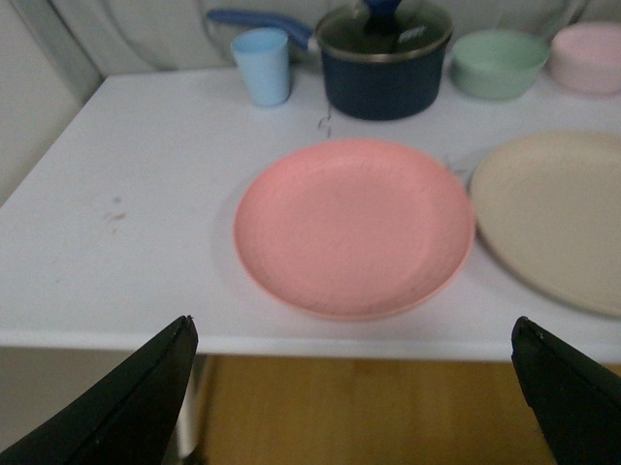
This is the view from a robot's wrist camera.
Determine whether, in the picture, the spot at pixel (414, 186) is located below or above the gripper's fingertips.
Above.
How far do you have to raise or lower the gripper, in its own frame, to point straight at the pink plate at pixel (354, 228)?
Down: 12.5 centimetres.
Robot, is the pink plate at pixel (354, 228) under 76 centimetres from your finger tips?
Yes.
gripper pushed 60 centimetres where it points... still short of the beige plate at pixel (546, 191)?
No.
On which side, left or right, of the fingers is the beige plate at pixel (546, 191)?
Right.
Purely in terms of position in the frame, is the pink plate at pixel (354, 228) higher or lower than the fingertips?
Higher.
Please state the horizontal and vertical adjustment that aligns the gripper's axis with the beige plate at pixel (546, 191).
Right: 23.6 centimetres, then down: 8.7 centimetres.
